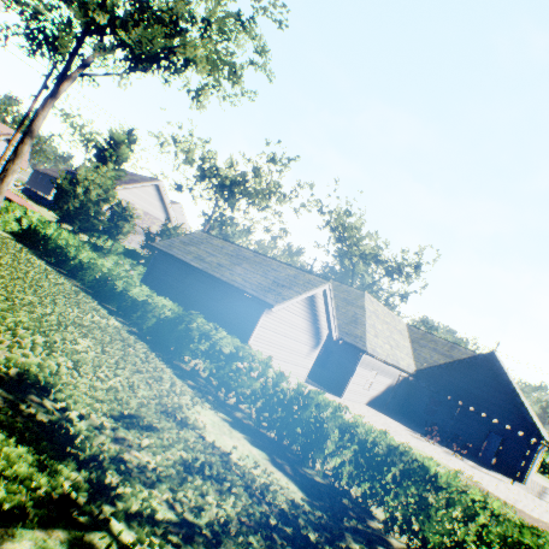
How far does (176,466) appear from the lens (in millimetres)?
5928

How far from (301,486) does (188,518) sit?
168 inches

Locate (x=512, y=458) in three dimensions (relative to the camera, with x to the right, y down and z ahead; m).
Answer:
(16.84, 13.01, 24.75)

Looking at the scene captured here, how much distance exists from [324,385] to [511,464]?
573 inches

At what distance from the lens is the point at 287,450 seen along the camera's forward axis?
1042 cm

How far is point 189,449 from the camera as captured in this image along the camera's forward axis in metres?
6.79

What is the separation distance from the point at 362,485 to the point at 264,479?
3.22 m

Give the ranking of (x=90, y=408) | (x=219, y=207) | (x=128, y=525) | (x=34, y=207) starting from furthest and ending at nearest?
(x=34, y=207), (x=219, y=207), (x=90, y=408), (x=128, y=525)

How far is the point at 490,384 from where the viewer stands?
2731 cm

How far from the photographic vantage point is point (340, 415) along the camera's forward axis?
973 cm

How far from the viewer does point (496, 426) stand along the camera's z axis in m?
26.0

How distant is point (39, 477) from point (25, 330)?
4.81 m

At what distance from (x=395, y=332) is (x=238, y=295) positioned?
19.3 meters

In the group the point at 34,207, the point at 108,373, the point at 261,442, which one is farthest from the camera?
the point at 34,207

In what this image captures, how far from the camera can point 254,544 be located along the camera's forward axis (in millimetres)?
5083

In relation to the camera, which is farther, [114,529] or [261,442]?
[261,442]

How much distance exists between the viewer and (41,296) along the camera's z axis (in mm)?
12462

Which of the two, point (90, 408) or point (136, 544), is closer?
point (136, 544)

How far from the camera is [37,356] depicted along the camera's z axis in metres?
6.89

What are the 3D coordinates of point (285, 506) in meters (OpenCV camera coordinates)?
(0.23, 4.36, 6.98)

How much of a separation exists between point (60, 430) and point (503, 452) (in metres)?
29.8

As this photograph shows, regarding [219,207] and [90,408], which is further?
[219,207]

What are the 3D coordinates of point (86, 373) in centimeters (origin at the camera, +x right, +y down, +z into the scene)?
(-368, 200, 801)
